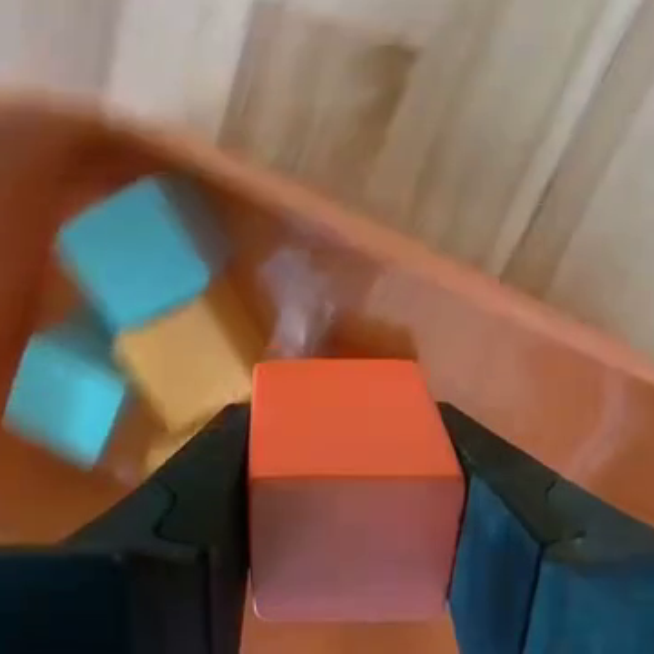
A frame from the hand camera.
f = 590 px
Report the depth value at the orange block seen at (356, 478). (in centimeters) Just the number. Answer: 7.7
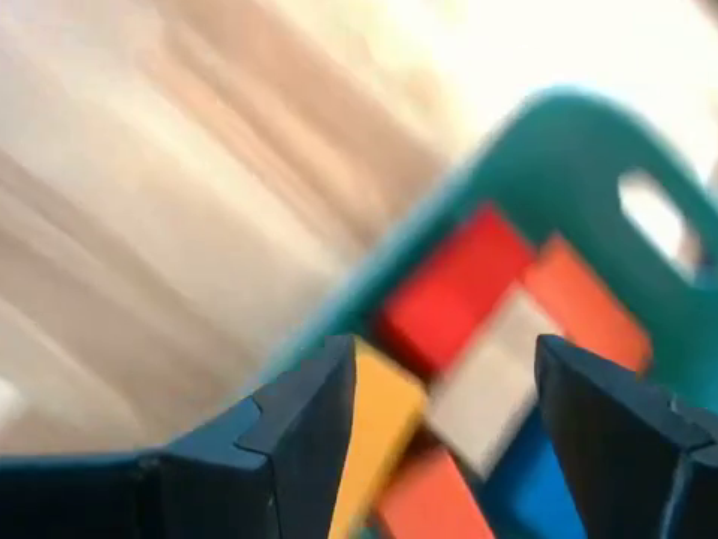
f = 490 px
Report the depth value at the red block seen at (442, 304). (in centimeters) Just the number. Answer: 16.6
